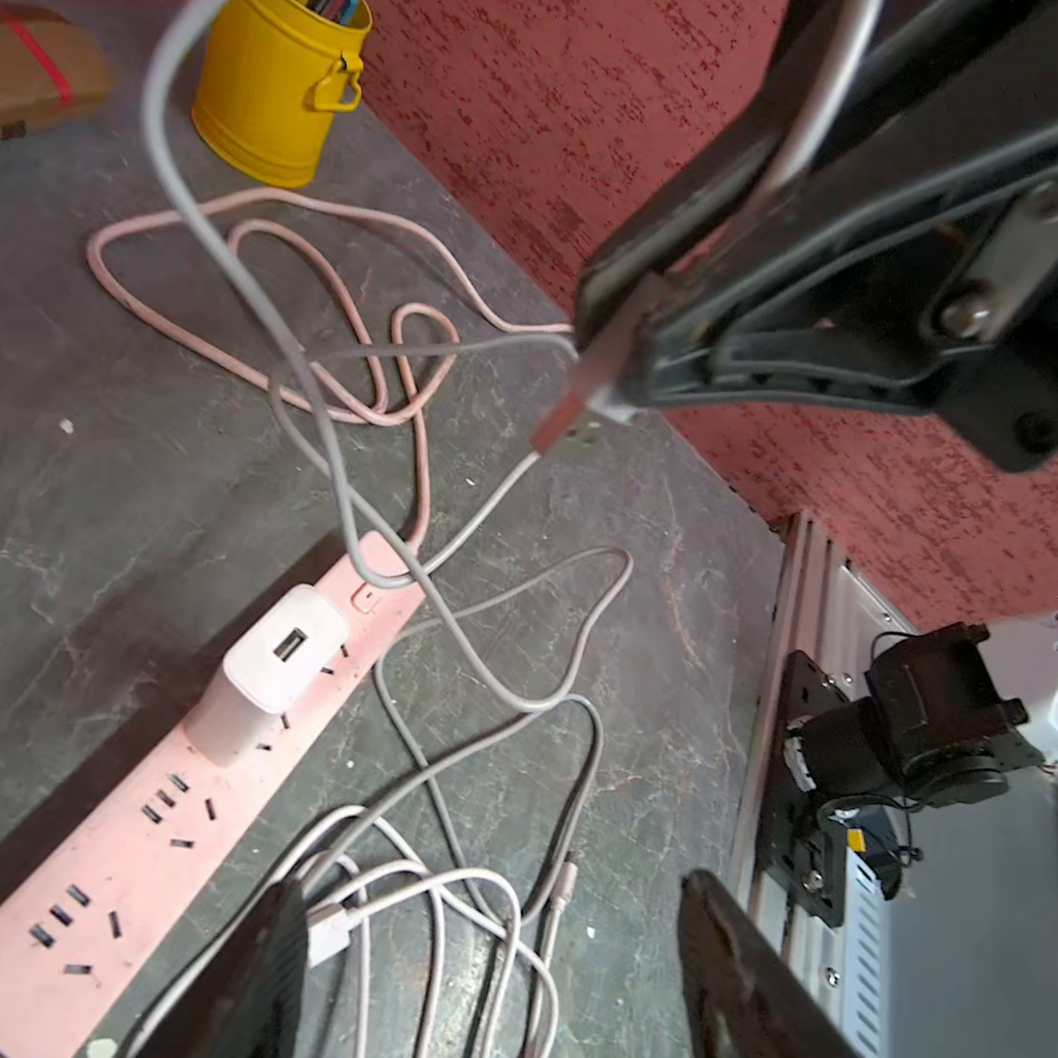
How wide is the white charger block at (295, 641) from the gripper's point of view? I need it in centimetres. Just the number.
2.7
